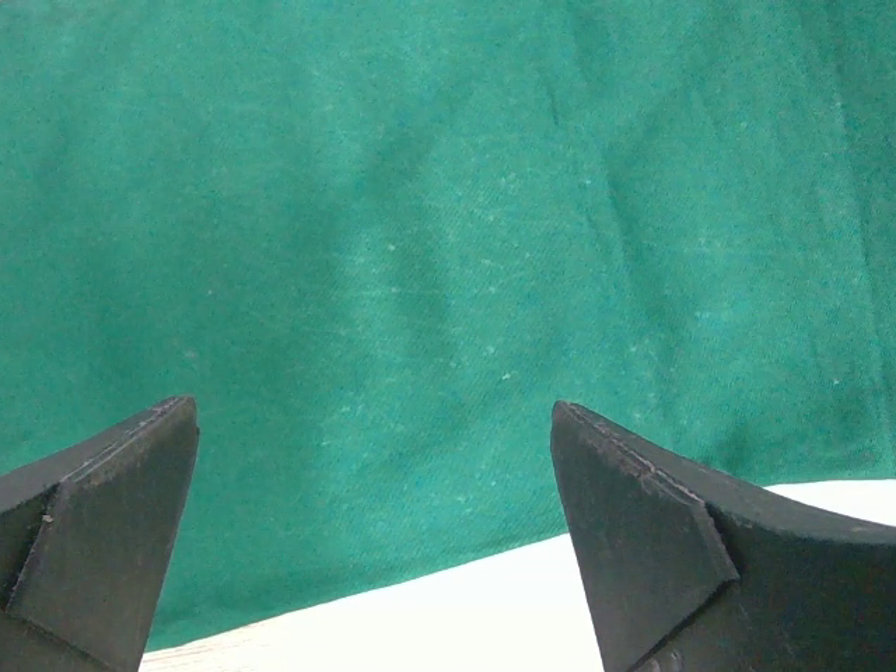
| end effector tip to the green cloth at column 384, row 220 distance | 13.4 centimeters. |
